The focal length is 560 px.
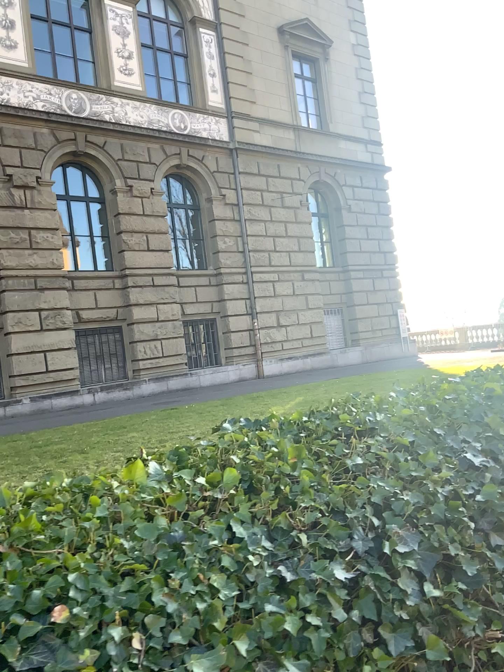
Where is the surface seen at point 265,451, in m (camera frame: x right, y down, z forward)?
(0.04, 0.36, 1.64)

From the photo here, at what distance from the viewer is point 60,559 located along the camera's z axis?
43.1 inches

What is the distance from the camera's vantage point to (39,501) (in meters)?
1.30

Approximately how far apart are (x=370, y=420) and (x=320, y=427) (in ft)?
0.70

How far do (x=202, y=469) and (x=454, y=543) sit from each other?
2.21ft

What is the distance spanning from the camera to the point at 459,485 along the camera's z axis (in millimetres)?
1584

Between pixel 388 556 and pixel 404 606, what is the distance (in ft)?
0.45

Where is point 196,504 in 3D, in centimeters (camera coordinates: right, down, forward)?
(-13, 43, 137)

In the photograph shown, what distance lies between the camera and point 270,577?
118 centimetres

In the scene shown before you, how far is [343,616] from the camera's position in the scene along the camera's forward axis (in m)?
1.13

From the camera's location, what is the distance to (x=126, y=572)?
1084mm

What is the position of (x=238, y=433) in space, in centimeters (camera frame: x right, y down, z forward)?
(-4, 34, 183)

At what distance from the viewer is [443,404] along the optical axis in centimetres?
215

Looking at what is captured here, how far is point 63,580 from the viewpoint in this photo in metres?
1.05

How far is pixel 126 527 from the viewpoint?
1.21 meters

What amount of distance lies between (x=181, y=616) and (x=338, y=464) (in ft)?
2.34

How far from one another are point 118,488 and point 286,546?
1.44 ft
